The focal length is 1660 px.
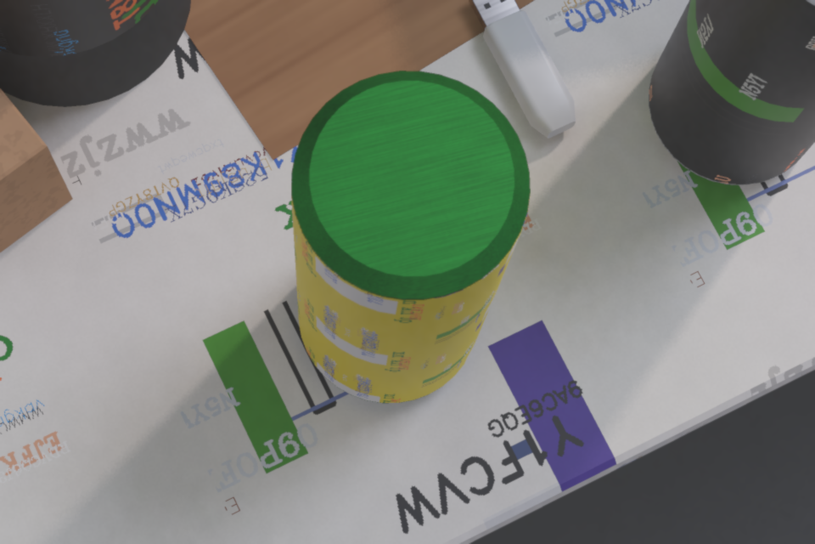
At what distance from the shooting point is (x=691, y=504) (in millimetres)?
1275

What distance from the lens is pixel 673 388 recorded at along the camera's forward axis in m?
0.490

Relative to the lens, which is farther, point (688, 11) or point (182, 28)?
point (182, 28)

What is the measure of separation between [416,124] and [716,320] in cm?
16.6

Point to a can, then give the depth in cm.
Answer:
[402,229], 35.9 cm

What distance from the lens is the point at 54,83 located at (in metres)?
0.484

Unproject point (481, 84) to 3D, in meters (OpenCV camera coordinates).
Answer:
(0.023, -0.058, 0.512)

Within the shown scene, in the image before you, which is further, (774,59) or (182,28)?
(182,28)

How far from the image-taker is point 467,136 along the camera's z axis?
0.365 meters

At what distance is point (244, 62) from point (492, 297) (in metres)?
0.140

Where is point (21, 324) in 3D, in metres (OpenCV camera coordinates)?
(-0.113, 0.015, 0.485)

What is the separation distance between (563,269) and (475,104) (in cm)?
13.9

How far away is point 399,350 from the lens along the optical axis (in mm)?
410

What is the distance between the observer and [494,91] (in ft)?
1.677

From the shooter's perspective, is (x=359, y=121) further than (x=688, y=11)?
No

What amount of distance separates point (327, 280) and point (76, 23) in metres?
0.124

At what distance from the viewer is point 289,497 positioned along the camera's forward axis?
0.476m

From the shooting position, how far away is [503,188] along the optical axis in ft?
1.188
